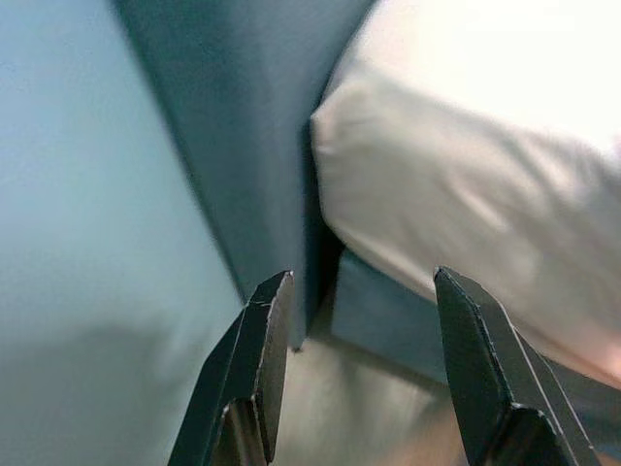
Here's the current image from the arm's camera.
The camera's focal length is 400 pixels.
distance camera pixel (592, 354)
I'd say 11.6 inches.

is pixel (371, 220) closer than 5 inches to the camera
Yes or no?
No.

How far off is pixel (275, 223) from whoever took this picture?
13.4 inches, roughly.

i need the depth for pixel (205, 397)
About 2.7 inches from the camera.

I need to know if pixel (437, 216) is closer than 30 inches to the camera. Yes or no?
Yes.

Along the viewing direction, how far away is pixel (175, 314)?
Looks like 15.7 inches.

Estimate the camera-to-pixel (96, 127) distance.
About 9.0 inches.

